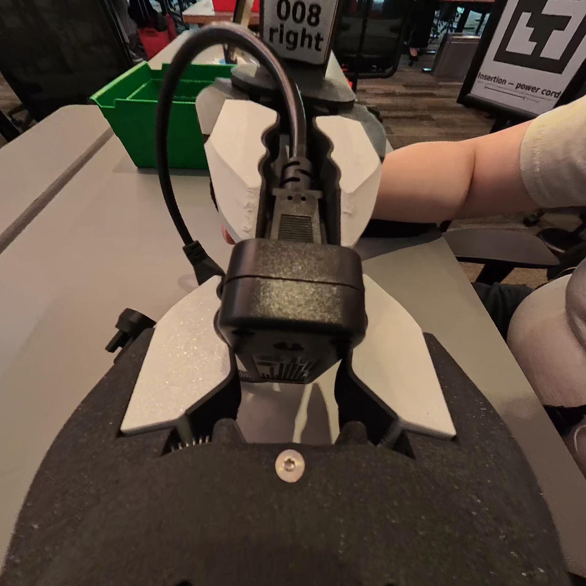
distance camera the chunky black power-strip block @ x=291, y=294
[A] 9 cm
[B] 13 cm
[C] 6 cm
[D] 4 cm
[C] 6 cm
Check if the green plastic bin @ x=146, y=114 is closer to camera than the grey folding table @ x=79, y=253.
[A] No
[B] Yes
[A] No
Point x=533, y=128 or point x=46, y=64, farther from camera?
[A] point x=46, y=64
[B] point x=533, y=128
[A] point x=46, y=64
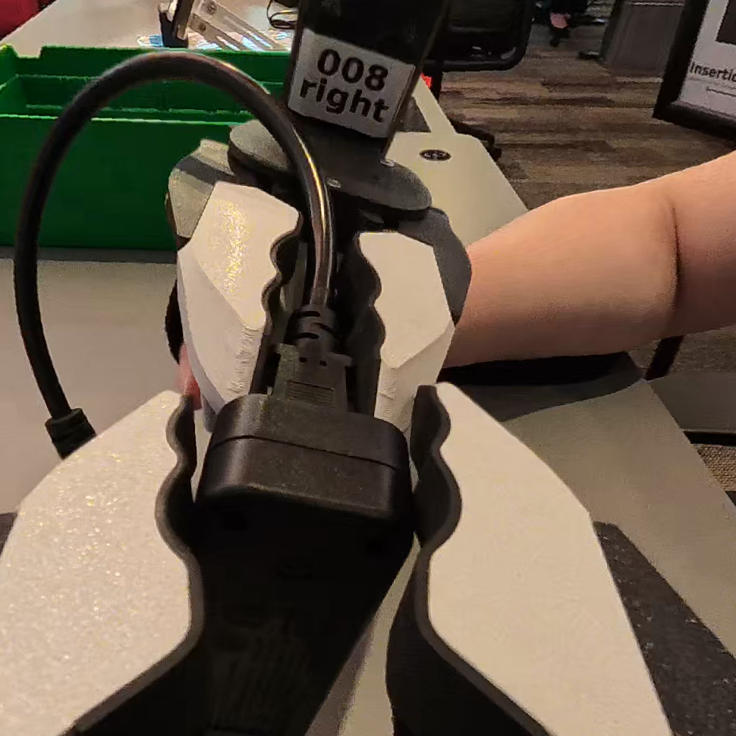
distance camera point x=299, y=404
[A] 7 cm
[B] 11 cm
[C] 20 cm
[B] 11 cm
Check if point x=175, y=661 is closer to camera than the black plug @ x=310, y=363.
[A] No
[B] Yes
[B] Yes
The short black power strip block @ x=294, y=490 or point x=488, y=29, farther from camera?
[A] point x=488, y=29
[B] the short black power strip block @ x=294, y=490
[A] point x=488, y=29
